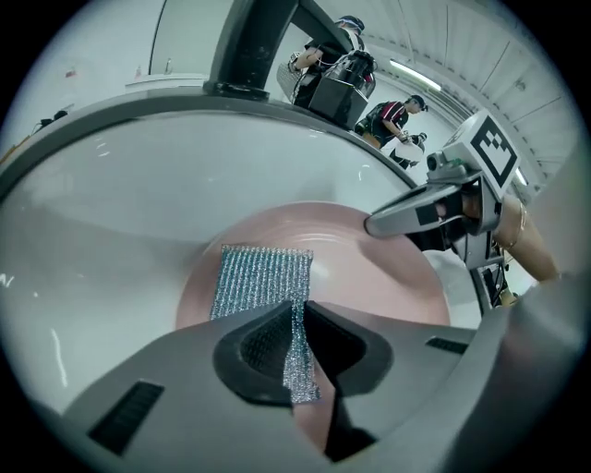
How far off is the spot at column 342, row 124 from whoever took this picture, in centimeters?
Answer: The estimated depth of the spot at column 342, row 124 from the camera is 19.1 cm.
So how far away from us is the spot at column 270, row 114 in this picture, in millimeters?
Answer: The distance from the camera to the spot at column 270, row 114 is 98 mm.
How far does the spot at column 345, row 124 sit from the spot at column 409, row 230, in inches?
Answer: The 3D distance between the spot at column 409, row 230 and the spot at column 345, row 124 comes to 8.0 in.
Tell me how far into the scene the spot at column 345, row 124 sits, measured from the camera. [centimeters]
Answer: The camera sees the spot at column 345, row 124 at a depth of 19.5 cm.
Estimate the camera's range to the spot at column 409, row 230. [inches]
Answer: The spot at column 409, row 230 lies at roughly 4.7 in from the camera.
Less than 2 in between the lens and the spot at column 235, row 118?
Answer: no
